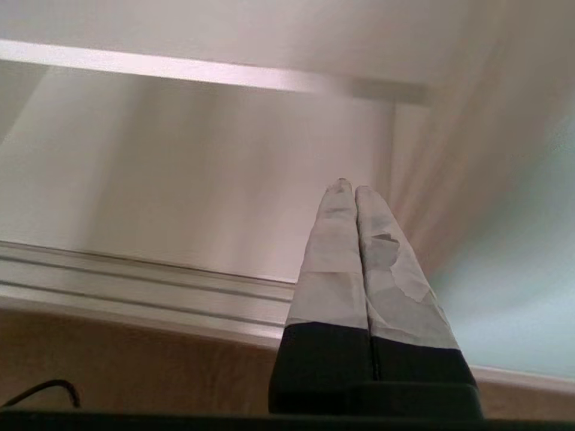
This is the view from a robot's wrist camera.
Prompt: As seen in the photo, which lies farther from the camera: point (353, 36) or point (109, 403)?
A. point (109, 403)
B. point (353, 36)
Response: A

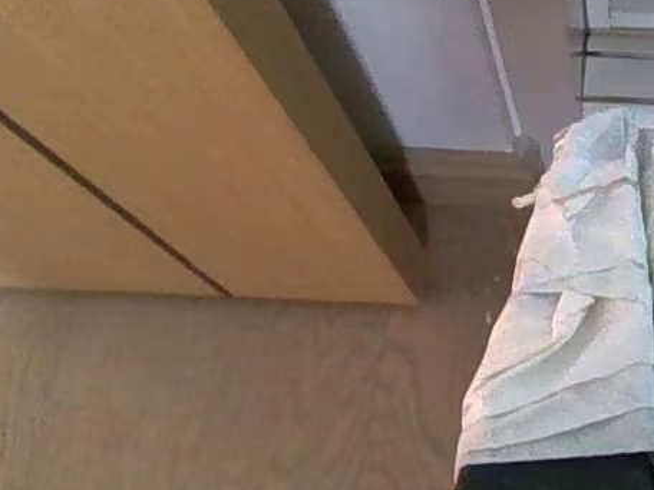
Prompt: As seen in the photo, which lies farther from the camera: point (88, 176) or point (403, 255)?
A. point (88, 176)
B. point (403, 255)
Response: B

